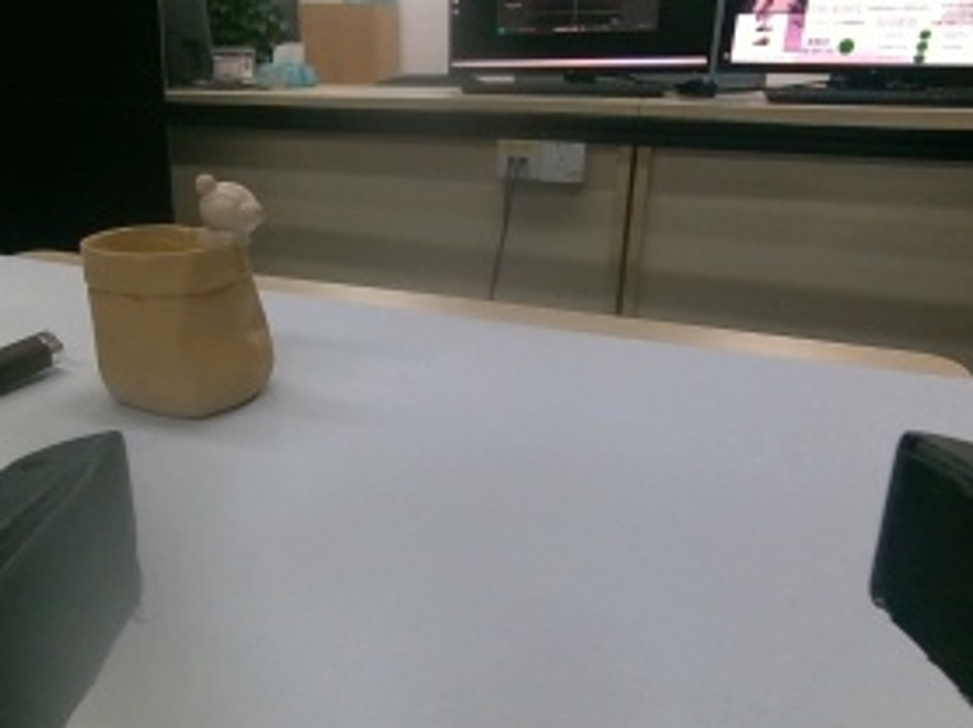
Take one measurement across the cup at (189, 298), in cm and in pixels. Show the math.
True size ≈ 7.4 cm
Endpoints: (93, 306), (257, 293)
Size in the image = √((257 − 93)² + (306 − 293)²) = 165 px
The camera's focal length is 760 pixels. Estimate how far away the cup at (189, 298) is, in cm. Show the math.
Distance = focal length × true size / size in the image = 760 × 7.4 / 165 = 34.1 cm
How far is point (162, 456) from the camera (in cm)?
32.5
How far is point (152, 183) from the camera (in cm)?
145.2
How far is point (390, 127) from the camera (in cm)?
153.8
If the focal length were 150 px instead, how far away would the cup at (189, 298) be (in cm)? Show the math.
Distance = focal length × true size / size in the image = 150 × 7.4 / 165 = 6.7 cm
